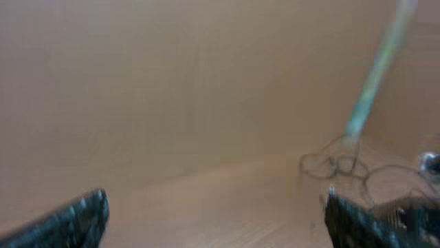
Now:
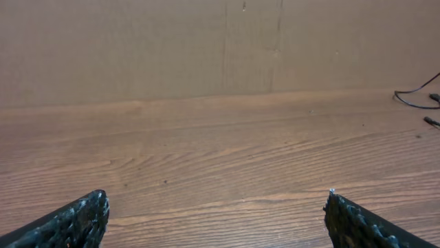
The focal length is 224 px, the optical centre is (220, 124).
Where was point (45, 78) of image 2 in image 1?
out of view
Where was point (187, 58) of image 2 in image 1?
[96, 167]
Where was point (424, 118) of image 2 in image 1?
[319, 196]
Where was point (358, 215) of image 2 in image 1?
on the gripper
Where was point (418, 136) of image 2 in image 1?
[312, 225]
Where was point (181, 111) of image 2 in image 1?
hidden
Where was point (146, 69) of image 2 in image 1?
[47, 185]
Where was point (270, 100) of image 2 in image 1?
[190, 192]
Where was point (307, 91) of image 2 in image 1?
[227, 170]
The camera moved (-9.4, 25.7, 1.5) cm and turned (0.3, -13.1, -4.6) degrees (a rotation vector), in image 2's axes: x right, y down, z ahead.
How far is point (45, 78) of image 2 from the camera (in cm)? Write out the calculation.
In image 1: out of view, so can't triangulate
Estimated depth ≈ 52.9 cm
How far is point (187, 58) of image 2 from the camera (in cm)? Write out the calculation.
In image 1: (96, 167)
Lens distortion: small
With the camera's turn undone = (96, 167) rotated by (-0.3, 13.1, 4.6) degrees = (154, 157)
Shift in y = 157 - 58 = 99 px
Pixels from centre = 157 - 124 = 33 px
Depth = (focal length · move down - pixels from centre · move ahead) / shift = (224 · 25.7 - 33 · 1.5) / 99 = (5756.8 - 49.5) / 99 = 5707.3 / 99 = 57.6 cm
